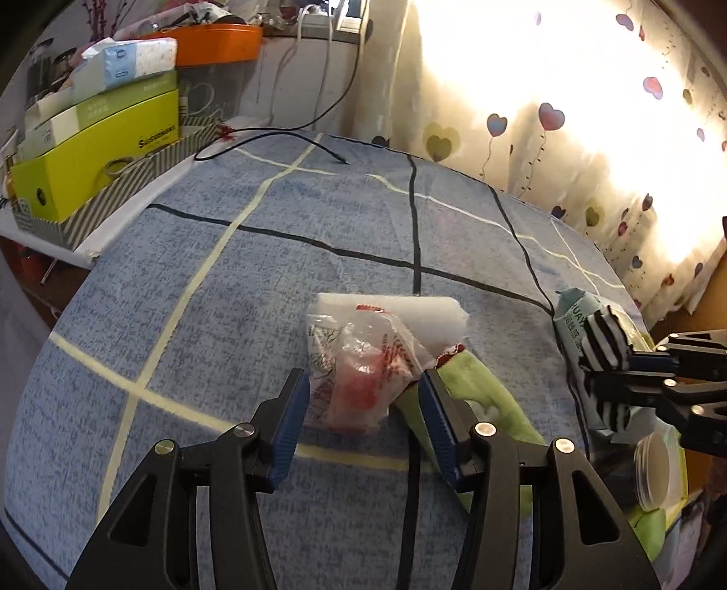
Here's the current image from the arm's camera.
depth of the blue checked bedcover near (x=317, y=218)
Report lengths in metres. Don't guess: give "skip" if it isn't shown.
0.252 meters
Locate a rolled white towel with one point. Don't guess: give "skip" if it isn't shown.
(x=427, y=313)
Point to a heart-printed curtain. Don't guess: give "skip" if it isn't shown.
(x=545, y=122)
